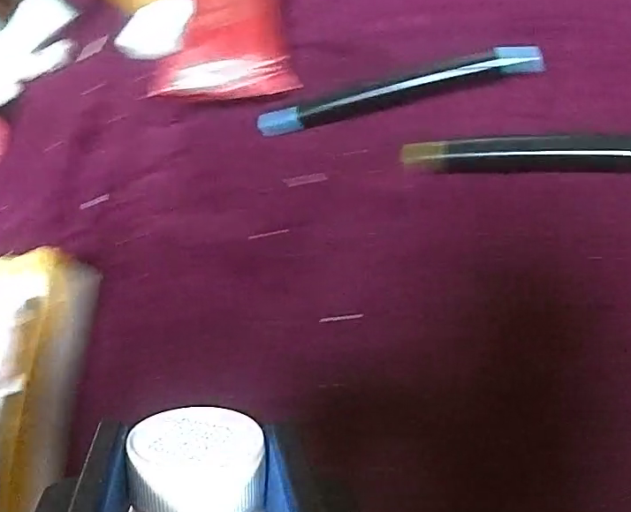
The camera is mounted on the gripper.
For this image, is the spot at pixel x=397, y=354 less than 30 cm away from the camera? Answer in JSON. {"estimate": true}
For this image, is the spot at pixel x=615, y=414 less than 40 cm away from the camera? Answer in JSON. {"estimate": true}
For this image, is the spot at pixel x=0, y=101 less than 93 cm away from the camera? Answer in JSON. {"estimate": true}
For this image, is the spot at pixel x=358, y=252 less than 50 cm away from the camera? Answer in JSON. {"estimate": true}
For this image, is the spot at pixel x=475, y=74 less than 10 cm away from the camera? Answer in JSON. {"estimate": false}
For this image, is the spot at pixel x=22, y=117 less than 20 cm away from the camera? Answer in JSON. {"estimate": false}
